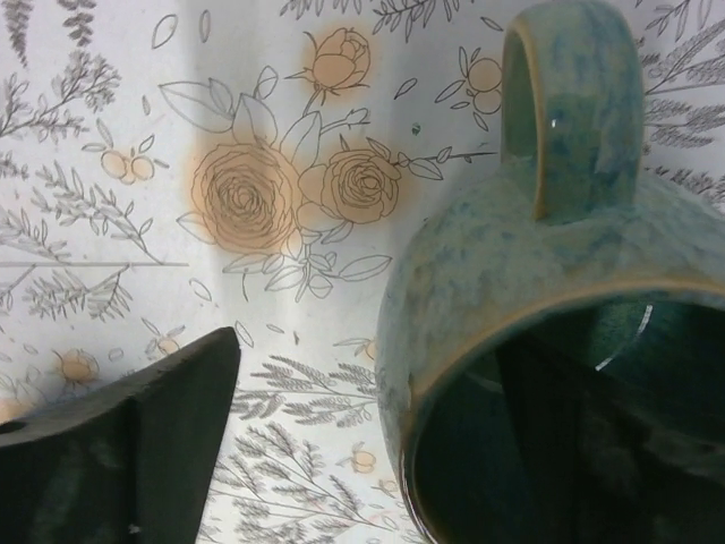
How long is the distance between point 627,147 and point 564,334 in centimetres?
7.6

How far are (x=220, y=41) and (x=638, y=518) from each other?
0.526ft

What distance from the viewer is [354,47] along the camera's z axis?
0.149 metres

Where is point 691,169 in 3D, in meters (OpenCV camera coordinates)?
(0.105, -0.033, 0.153)

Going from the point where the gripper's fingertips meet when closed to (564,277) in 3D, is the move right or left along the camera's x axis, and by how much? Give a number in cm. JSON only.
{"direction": "right", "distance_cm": 3.4}

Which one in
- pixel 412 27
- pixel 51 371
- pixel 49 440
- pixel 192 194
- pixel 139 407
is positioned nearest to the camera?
pixel 49 440

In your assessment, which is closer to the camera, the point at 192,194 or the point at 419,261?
the point at 419,261

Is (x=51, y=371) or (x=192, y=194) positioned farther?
(x=51, y=371)

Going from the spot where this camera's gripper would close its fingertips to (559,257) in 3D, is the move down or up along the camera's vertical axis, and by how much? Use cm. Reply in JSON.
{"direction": "up", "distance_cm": 2.3}

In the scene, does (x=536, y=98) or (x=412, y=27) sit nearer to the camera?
(x=536, y=98)

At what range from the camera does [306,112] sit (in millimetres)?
159

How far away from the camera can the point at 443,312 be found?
0.101m

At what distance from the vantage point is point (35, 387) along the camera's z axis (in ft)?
0.738

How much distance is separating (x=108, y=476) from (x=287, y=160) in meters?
0.114

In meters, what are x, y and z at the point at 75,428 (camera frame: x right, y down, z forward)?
(-0.043, 0.024, 0.073)

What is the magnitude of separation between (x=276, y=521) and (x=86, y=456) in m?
0.202

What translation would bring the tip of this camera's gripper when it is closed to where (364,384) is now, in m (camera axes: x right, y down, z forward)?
(-0.001, 0.027, 0.055)

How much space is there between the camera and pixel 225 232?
0.181m

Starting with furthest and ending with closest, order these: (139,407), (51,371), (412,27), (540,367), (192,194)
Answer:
(51,371)
(192,194)
(412,27)
(540,367)
(139,407)

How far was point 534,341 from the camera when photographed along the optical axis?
12.4 cm

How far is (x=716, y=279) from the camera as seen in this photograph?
8.3 cm

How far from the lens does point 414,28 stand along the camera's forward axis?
0.145 m

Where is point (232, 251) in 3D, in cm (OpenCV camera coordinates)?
(-4.8, -0.8, 18.4)

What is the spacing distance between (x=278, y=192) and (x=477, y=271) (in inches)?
3.71

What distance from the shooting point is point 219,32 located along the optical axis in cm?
15.2

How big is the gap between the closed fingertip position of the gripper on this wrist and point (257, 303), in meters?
0.061

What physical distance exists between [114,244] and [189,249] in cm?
3.0
